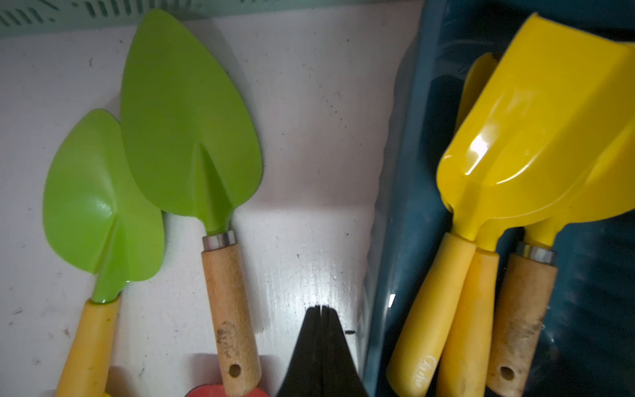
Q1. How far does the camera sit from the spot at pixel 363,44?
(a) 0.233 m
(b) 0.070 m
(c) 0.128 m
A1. c

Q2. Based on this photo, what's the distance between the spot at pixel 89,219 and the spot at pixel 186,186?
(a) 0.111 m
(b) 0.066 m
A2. b

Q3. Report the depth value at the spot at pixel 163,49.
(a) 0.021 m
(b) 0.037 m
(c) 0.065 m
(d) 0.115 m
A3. d

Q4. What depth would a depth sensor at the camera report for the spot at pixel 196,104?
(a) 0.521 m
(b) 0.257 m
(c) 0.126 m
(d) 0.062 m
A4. c

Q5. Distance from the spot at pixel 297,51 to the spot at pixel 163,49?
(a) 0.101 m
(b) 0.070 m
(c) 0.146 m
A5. b

